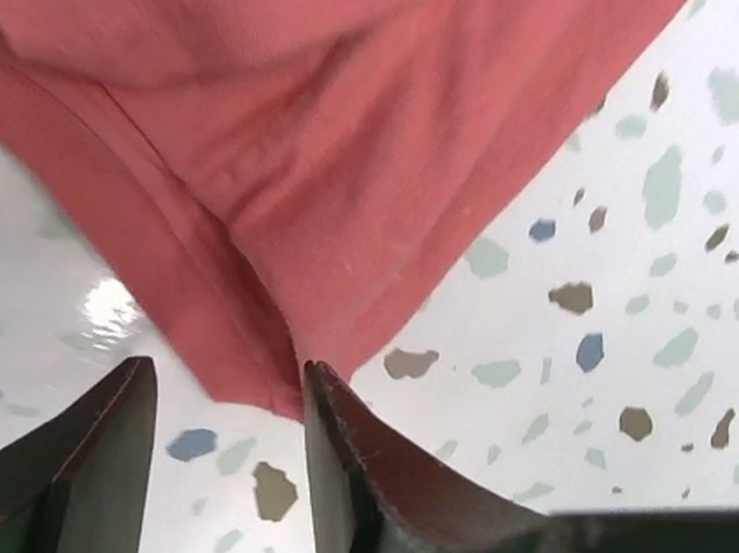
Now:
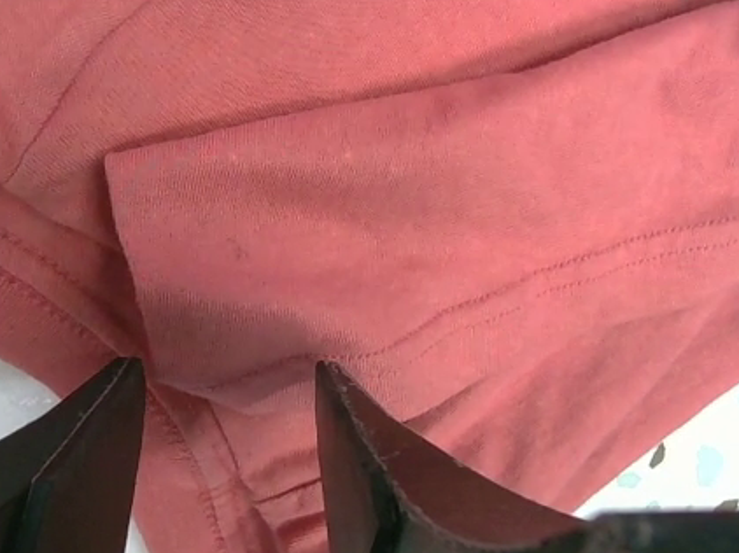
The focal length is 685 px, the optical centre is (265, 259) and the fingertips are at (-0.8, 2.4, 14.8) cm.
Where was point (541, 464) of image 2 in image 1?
[479, 84]
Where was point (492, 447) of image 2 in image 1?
[424, 81]
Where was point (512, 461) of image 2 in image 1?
[445, 89]
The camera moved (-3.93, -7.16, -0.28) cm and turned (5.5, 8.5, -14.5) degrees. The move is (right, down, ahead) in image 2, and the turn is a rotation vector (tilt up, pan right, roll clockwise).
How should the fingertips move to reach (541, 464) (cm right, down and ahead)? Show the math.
In image 1: (479, 84)
Lens distortion: small
Without the rotation = (479, 84) rotated by (-5.5, -8.5, 14.5) degrees = (397, 200)
Disparity in y = 200 - 464 = -264 px
Pixels from centre = 200 - 259 = -59 px
Depth = (focal length · move down - pixels from centre · move ahead) / disparity = (685 · (-7.16) - (-59) · (-0.28)) / (-264) = (-4904.6 - 16.52) / (-264) = -4921.12 / (-264) = 18.6 cm
Right of the camera = (x - centre x) · depth / focal length = (541 - 265) · 18.6 / 685 = 7.5 cm
Down from the camera = (y - centre y) · depth / focal length = (464 - 259) · 18.6 / 685 = 5.6 cm
From the fingertips = (right, down, depth) - fingertips = (7.5, 5.6, 18.6) - (-0.8, 2.4, 14.8) = (8.3, 3.2, 3.8) cm
If I closed now, would that point be between the fingertips? no
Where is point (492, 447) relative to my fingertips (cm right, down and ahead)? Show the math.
In image 1: (424, 81)
Lens distortion: small
Without the rotation = (424, 81) rotated by (-5.5, -8.5, 14.5) degrees = (348, 184)
Disparity in y = 184 - 447 = -263 px
Pixels from centre = 184 - 259 = -75 px
Depth = (focal length · move down - pixels from centre · move ahead) / disparity = (685 · (-7.16) - (-75) · (-0.28)) / (-263) = (-4904.6 - 21) / (-263) = -4925.6 / (-263) = 18.7 cm
Right of the camera = (x - centre x) · depth / focal length = (492 - 265) · 18.7 / 685 = 6.2 cm
Down from the camera = (y - centre y) · depth / focal length = (447 - 259) · 18.7 / 685 = 5.1 cm
From the fingertips = (right, down, depth) - fingertips = (6.2, 5.1, 18.7) - (-0.8, 2.4, 14.8) = (7.0, 2.7, 3.9) cm
If I closed now, would that point be between the fingertips? no
